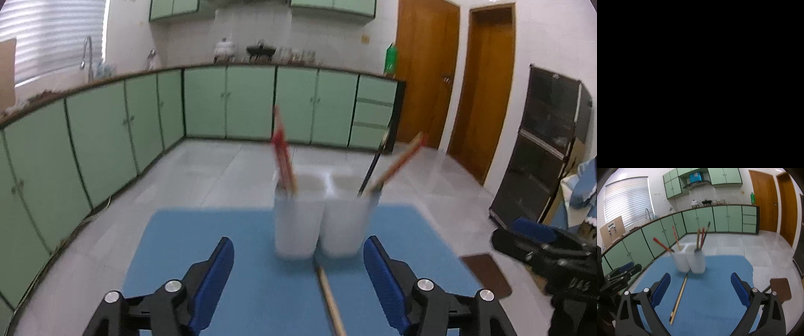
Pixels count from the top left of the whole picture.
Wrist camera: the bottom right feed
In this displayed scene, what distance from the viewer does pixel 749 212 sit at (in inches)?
56.21

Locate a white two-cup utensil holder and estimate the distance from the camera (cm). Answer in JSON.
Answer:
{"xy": [690, 262], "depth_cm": 32.2}

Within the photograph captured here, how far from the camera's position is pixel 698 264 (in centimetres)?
31.9

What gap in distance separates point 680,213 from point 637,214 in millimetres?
1224

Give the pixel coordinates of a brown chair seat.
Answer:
[780,290]

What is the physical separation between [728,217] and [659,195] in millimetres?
2164

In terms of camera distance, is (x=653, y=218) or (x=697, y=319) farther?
(x=653, y=218)

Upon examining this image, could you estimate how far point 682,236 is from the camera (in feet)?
7.526

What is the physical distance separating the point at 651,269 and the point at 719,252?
1137 millimetres

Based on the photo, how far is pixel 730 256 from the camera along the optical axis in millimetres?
413

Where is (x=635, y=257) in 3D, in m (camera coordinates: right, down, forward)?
(-1.146, 0.087, 1.051)

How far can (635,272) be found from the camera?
0.428ft

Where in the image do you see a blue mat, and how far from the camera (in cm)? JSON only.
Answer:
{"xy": [707, 297], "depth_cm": 24.9}

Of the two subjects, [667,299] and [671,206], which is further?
[671,206]

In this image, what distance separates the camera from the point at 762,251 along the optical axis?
1.127 meters

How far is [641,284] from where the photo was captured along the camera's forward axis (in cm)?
32.8

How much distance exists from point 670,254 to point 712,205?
185.5cm

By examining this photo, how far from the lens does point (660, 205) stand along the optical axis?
6.195ft

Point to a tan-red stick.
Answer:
(702,237)

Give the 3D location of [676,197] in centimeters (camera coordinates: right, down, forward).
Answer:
(-86.9, -194.7, 220.5)
